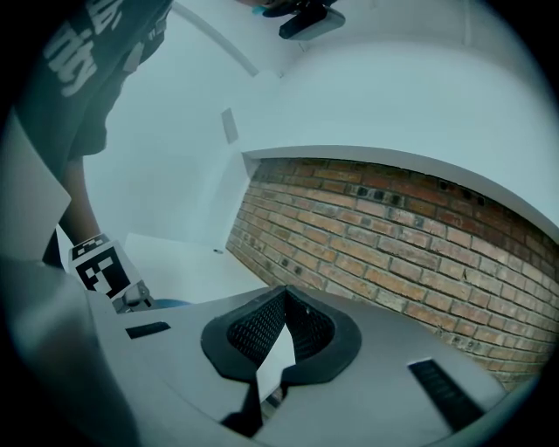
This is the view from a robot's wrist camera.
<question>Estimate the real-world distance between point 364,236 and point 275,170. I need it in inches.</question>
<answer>22.8 in</answer>
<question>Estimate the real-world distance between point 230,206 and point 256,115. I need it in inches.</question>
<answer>21.4 in</answer>
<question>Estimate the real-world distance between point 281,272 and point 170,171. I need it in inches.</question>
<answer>30.4 in</answer>
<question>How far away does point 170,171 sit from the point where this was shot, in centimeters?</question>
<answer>55.1 cm</answer>
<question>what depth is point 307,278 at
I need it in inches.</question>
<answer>20.7 in</answer>
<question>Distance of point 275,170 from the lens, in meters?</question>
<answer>0.745 m</answer>
